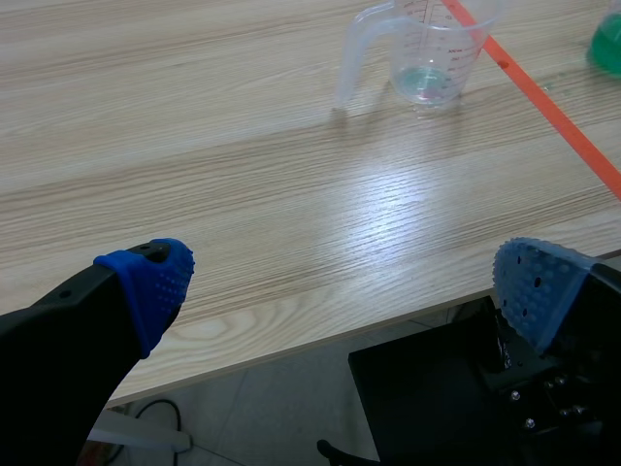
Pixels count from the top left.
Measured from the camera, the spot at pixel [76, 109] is 38.2 cm away.
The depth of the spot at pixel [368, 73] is 39.5 cm.
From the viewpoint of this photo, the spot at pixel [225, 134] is 35.6 cm away.
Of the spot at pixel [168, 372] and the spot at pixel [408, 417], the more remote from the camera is the spot at pixel [408, 417].
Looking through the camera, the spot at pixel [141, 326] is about 9.1 cm away.
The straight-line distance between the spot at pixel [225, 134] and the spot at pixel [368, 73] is 16.2 cm.
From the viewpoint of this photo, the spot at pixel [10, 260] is 29.5 cm away.
